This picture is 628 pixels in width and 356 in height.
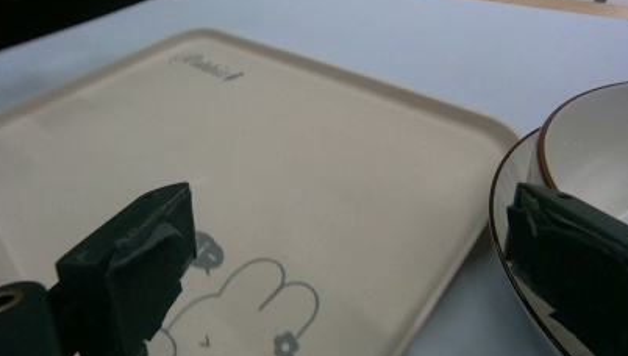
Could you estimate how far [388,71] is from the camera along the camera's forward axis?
30.4 cm

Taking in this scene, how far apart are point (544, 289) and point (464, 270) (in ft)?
0.300

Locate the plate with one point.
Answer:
[502, 216]

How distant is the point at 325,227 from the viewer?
0.621ft

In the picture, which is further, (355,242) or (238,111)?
(238,111)

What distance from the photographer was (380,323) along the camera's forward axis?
149 millimetres

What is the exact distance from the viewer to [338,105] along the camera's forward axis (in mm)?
270

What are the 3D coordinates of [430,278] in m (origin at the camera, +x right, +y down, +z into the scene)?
(0.055, 0.048, 0.160)

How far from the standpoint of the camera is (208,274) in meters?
0.178

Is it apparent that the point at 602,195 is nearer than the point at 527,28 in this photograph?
Yes

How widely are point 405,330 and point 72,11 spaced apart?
23.71 inches

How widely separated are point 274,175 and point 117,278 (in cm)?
16.4

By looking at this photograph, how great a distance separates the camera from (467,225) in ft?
0.585

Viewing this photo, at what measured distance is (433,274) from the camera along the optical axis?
162 mm

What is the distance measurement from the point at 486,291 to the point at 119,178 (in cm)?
23.8

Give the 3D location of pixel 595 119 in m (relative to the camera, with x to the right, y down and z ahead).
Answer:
(0.119, -0.025, 0.140)

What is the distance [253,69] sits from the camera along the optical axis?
0.328m

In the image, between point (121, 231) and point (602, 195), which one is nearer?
point (121, 231)
